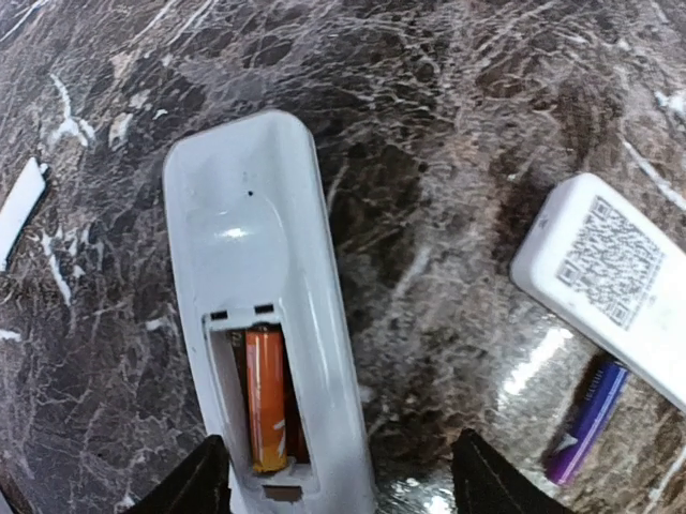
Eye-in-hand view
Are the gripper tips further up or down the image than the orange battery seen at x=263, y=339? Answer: The gripper tips are further down in the image.
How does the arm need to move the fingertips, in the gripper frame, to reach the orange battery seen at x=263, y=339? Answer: The fingertips need to go 2 centimeters left, 3 centimeters up and 1 centimeter forward.
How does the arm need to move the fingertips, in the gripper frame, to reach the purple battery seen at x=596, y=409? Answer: The fingertips need to go 8 centimeters right, 1 centimeter up and 0 centimeters back.
